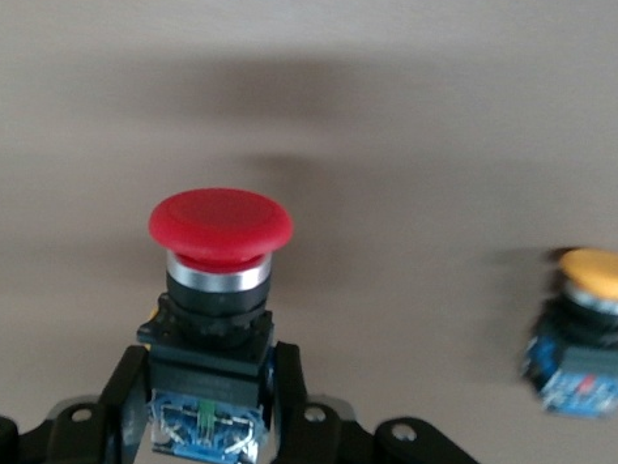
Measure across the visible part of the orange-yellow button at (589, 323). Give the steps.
True span: about 8.4 cm
Edge pixels: (563, 413), (611, 252)
Span in the image = sqrt((611 - 563)^2 + (413 - 252)^2) = 168 px
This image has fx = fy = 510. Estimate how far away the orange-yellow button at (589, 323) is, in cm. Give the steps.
Depth = focal length * true span / span in the image = 510 * 8.4 / 168 = 25.5 cm
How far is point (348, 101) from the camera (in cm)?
24.5
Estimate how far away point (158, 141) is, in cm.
25.8
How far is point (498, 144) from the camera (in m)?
0.245
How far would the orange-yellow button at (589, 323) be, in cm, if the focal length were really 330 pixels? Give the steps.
Depth = focal length * true span / span in the image = 330 * 8.4 / 168 = 16.5 cm
